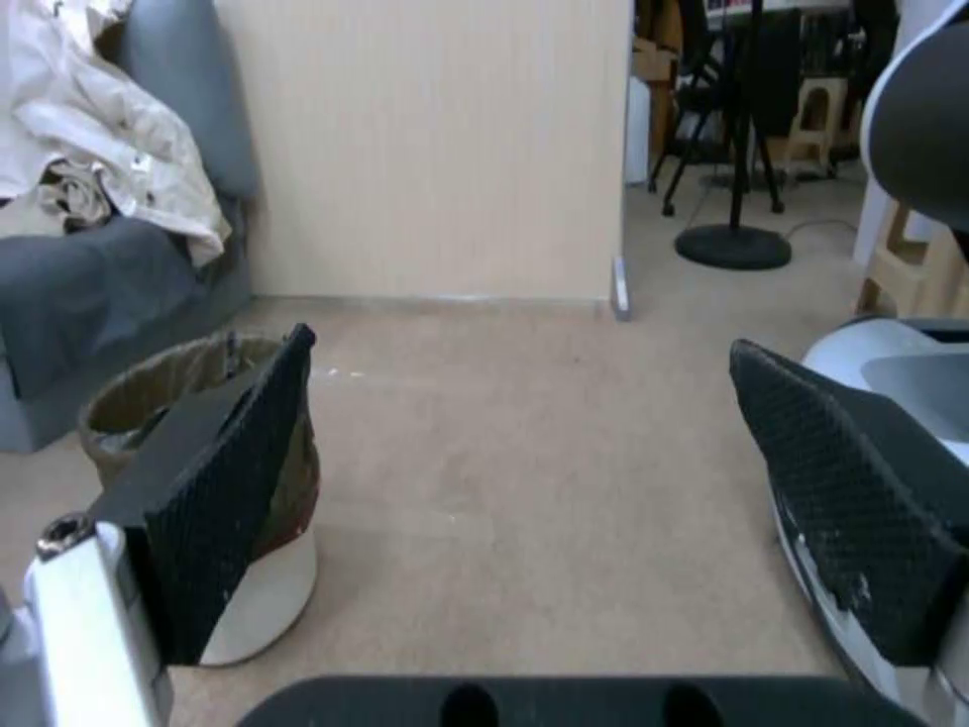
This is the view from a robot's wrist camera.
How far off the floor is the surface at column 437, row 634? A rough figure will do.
0.00 m.

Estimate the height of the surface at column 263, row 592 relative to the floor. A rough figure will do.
0.06 m.

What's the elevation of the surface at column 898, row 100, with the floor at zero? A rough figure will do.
0.45 m.

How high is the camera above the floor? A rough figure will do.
0.48 m.

